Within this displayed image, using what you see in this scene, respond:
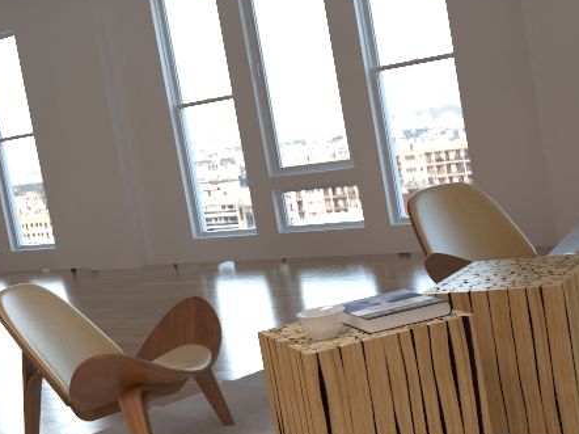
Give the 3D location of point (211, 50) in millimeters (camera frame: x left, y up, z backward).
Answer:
(636, 1354, -9452)

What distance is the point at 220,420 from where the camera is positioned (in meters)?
4.67

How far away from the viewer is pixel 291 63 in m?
8.89

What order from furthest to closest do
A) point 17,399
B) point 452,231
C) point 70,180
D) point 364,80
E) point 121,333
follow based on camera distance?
point 70,180 > point 364,80 > point 121,333 > point 17,399 > point 452,231

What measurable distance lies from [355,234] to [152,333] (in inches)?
163

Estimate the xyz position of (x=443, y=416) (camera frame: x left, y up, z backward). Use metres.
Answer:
(-0.47, -0.61, -3.59)

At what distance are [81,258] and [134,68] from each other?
2.03 metres

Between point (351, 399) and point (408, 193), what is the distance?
505 centimetres

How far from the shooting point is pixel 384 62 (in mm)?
8401

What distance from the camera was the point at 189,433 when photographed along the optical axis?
4660mm

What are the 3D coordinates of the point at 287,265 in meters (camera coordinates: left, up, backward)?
(0.02, -0.37, -8.82)

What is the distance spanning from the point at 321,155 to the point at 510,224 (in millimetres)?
3573

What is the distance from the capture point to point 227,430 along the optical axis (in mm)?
4615

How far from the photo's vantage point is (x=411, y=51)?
8.24 meters

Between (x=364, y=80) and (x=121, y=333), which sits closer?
(x=121, y=333)

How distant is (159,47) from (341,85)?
1.92 meters

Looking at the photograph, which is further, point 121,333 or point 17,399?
point 121,333

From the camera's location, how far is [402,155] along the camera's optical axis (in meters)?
8.40

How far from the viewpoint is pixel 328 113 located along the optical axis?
8766 mm

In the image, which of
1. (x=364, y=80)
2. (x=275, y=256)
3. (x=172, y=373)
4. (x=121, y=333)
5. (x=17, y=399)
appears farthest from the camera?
(x=275, y=256)

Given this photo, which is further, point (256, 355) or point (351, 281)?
point (351, 281)

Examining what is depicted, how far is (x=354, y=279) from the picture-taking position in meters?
7.68

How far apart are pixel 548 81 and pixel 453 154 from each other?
991 mm
